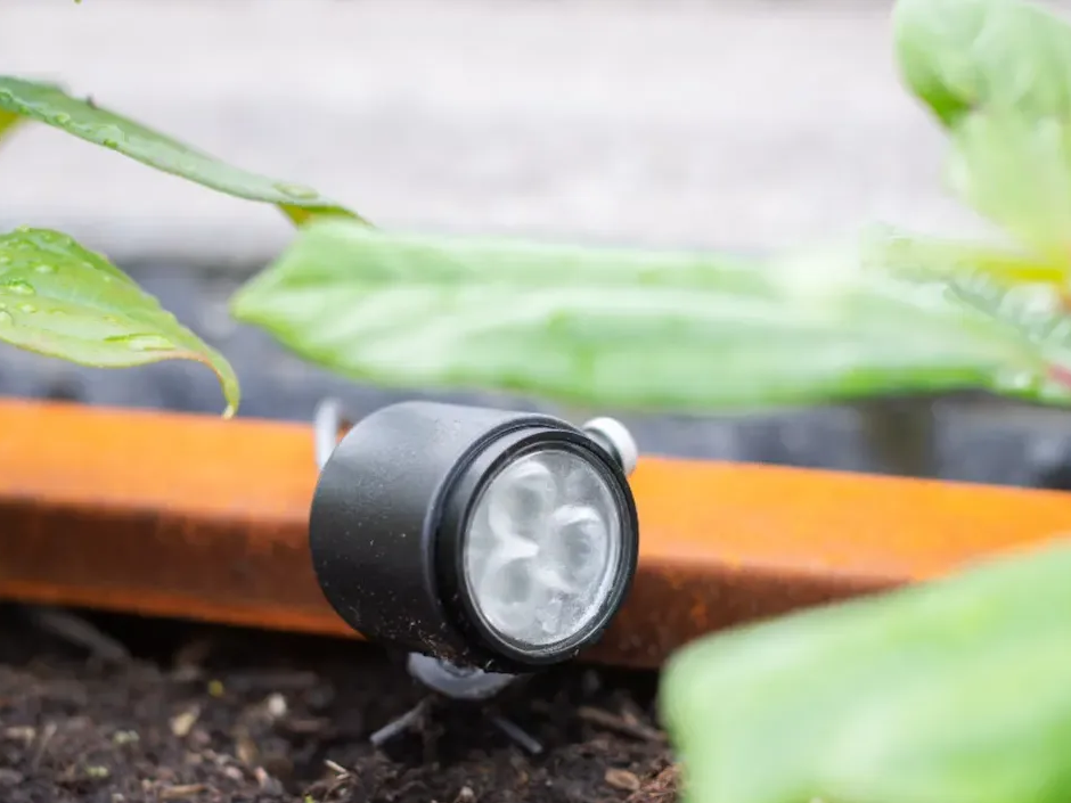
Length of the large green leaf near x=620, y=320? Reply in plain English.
The physical length of the large green leaf near x=620, y=320 comes to roughly 12.0 cm.
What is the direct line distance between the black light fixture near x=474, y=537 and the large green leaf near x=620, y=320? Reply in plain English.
Measured point to point, the black light fixture near x=474, y=537 and the large green leaf near x=620, y=320 are 9.9 cm apart.
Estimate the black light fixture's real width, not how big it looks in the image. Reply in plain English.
The black light fixture is roughly 5.7 cm across.
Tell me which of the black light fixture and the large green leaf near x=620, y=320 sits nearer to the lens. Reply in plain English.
Of the two, the black light fixture and the large green leaf near x=620, y=320, the one nearest the camera is the large green leaf.
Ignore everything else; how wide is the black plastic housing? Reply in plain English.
Width-wise, the black plastic housing comes in at 5.1 cm.
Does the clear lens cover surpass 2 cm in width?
Yes
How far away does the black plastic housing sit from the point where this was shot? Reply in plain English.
Relative to the camera, the black plastic housing sits at a depth of 39.2 cm.
